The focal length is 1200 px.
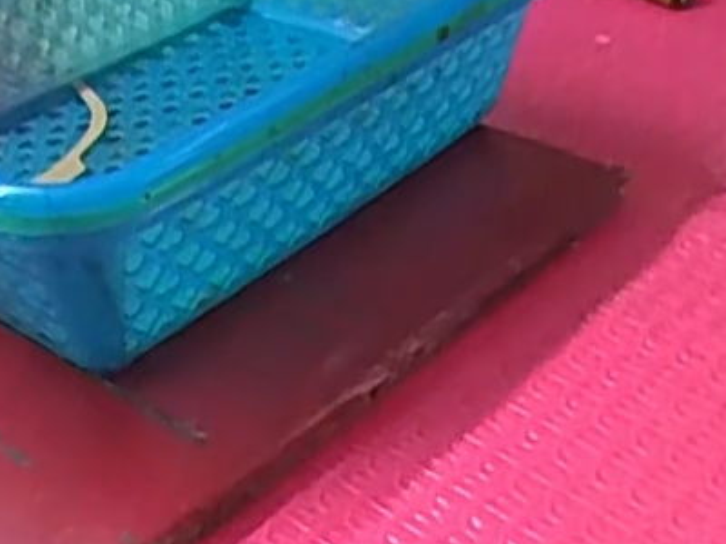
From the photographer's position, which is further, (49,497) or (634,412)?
(634,412)

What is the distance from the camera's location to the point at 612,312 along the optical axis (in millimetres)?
555

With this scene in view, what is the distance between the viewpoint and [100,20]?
0.70m

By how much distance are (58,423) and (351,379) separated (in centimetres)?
12.1

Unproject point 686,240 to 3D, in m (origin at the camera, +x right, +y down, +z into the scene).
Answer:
(0.158, -0.016, 0.599)

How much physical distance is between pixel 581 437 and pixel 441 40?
186mm

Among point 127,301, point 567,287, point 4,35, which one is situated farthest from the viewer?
point 4,35

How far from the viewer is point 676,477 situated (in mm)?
464

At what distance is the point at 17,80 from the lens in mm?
660

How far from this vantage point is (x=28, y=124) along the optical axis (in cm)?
64.1

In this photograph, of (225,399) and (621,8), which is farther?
(621,8)

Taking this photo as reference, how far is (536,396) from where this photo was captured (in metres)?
0.51

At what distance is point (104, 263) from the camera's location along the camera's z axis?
436mm

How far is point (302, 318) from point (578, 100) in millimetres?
301

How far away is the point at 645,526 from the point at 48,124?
1.244ft

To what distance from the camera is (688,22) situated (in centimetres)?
81.9

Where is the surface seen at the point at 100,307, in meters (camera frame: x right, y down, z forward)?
(-0.100, 0.014, 0.454)

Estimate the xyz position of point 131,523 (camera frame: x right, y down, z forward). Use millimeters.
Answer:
(-83, 90, 427)

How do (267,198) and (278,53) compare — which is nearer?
(267,198)

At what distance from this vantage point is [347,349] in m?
0.51

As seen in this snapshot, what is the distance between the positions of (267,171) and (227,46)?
0.839 feet

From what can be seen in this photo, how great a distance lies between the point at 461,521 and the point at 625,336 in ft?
0.45

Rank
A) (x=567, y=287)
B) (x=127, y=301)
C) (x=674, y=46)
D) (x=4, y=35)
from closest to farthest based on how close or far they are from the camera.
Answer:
(x=127, y=301) < (x=567, y=287) < (x=4, y=35) < (x=674, y=46)
